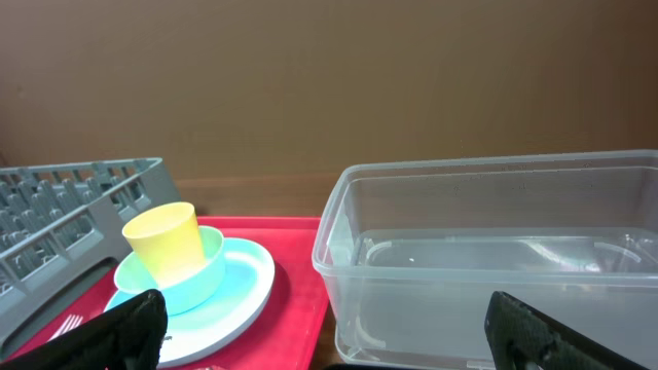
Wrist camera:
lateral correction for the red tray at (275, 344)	left
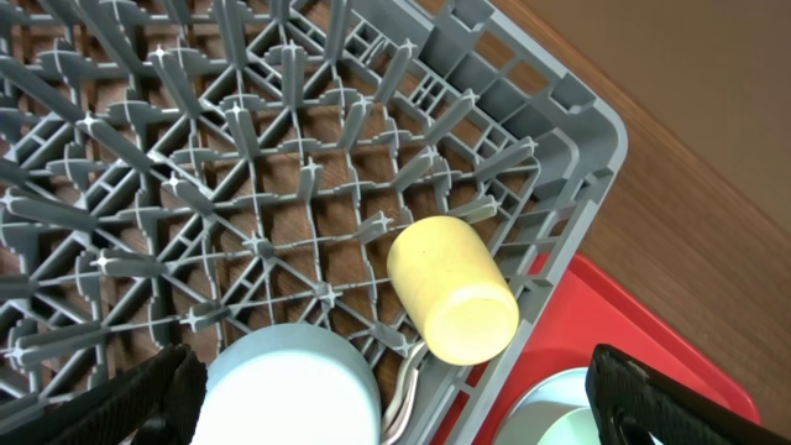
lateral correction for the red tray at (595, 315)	right
